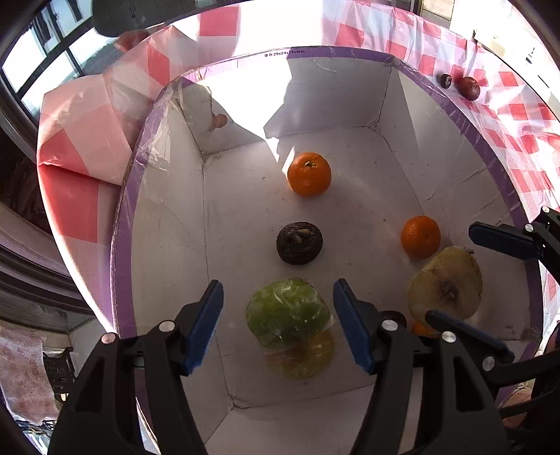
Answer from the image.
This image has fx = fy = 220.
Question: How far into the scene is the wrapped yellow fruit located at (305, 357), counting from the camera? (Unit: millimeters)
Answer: About 141 millimeters.

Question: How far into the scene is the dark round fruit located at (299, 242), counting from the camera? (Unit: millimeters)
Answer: About 182 millimeters.

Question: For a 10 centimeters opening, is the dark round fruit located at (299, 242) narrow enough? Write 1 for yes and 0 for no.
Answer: 1

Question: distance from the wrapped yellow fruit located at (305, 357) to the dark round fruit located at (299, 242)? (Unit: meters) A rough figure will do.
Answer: Roughly 0.09 meters.

